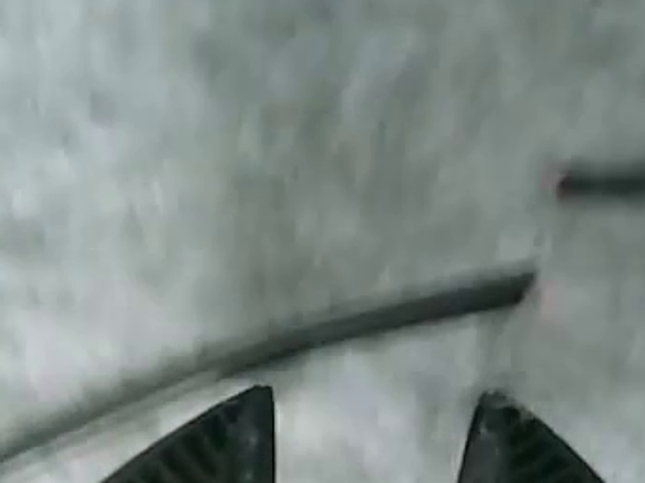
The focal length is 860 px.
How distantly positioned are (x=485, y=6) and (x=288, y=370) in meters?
0.06

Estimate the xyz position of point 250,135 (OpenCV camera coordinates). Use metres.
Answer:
(-0.010, -0.015, 0.123)

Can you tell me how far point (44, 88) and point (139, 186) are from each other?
0.02 metres

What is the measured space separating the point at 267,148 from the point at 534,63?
0.04 metres

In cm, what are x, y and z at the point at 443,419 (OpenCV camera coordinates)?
(1.9, 2.8, 13.3)

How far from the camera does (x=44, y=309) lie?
137 mm

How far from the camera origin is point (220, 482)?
10.9cm

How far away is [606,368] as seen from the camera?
127 millimetres

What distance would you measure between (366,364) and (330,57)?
0.05 metres

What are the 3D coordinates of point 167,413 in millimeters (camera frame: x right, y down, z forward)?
(-25, 28, 139)

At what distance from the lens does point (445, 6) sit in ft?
0.38

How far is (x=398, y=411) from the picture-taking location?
0.437 feet

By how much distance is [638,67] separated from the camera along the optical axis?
0.11 m

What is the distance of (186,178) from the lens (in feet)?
0.42

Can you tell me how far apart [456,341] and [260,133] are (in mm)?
42

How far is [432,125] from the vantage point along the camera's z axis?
0.392 feet

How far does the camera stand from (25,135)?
0.13m
